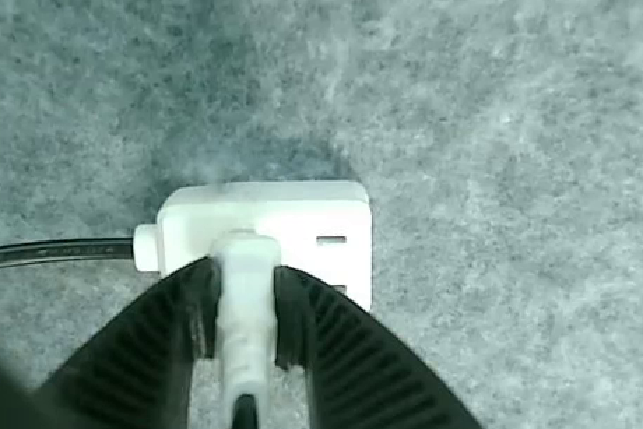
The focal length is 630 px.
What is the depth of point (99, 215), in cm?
15.8
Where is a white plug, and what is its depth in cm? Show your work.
Pixel: (316, 218)
Edges: (158, 212), (371, 247)
Size in pixels = sqrt((371 - 158)^2 + (247 - 212)^2) = 216 px
Physical size ≈ 4.6 cm
Distance from the camera = focal length * physical size / size in pixels = 630 * 4.6 / 216 = 13.4 cm
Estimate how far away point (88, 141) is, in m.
0.153
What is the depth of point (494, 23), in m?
0.145
